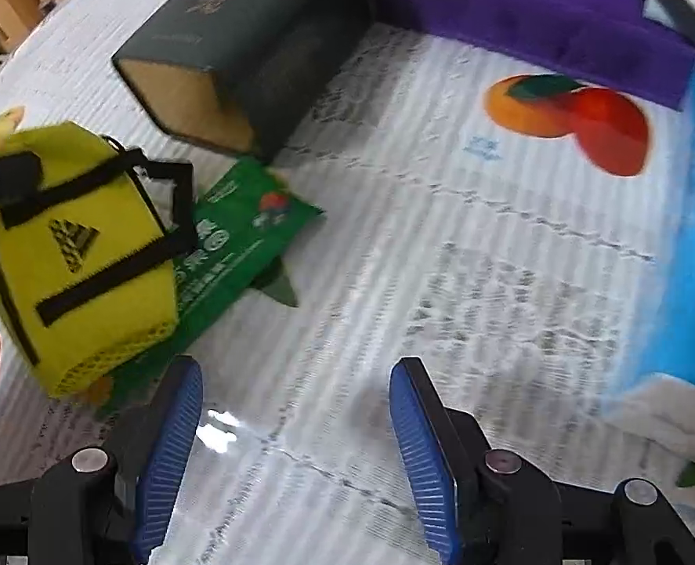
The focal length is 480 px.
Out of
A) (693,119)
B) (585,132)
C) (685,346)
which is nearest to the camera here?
(685,346)

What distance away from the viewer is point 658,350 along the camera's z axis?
108 mm

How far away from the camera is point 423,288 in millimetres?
180

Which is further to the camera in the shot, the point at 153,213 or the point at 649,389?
the point at 153,213

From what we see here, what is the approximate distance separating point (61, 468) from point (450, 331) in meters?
0.134

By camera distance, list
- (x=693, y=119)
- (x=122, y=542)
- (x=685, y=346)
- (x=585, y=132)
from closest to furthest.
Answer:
(x=122, y=542)
(x=685, y=346)
(x=693, y=119)
(x=585, y=132)

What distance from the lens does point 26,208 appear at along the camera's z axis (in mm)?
161

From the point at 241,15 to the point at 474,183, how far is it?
12.1cm

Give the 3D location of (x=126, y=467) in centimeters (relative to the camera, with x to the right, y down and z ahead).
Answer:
(-3.8, 3.4, 7.5)

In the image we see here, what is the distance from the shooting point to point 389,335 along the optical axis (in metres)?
0.174

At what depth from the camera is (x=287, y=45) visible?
187 mm

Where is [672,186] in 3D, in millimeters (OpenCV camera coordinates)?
(147, -39, 177)

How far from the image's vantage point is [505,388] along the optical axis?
0.519 feet

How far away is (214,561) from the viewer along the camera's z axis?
0.481 ft

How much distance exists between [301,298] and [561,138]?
0.136m

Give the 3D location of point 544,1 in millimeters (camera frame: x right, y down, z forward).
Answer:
(97, -129, 186)

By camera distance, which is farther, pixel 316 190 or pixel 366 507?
pixel 316 190

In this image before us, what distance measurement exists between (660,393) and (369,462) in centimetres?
9.5

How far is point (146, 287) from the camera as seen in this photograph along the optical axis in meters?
0.168

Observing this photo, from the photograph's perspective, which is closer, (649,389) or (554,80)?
(649,389)

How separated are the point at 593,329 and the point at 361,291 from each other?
0.294ft

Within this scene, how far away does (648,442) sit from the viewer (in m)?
0.139

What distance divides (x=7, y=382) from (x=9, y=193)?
0.328 ft
